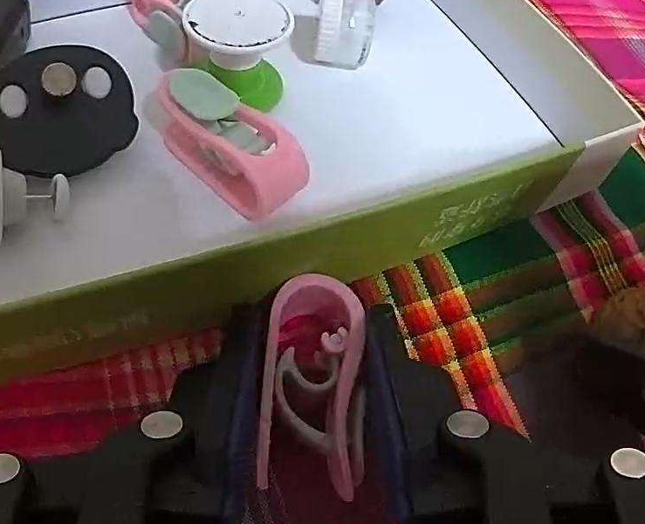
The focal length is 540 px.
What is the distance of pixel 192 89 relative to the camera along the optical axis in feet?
0.46

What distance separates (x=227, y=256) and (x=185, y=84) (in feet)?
0.21

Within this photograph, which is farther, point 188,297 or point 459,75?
point 459,75

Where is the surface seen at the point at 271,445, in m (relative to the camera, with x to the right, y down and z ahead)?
(-0.011, 0.042, 0.117)

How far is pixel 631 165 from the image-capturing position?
0.624 feet

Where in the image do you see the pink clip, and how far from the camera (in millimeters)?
(316, 377), 122 millimeters

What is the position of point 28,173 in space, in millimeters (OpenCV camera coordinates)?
(-81, -22, 130)

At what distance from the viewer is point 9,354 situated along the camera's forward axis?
9.9cm

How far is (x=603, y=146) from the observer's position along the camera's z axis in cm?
14.6

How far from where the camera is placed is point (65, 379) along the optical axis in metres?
0.12

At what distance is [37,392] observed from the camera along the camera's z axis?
112 mm

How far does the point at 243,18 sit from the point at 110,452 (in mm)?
125

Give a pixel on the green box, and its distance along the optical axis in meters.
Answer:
[155, 334], 0.120 meters

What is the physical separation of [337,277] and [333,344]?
0.77 inches

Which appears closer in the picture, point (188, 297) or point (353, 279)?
point (188, 297)

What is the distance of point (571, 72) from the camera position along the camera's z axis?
170 millimetres

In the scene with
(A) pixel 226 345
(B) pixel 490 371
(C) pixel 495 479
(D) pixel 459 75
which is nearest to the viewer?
(C) pixel 495 479

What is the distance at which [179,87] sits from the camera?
139 mm

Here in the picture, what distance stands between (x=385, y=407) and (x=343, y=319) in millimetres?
35
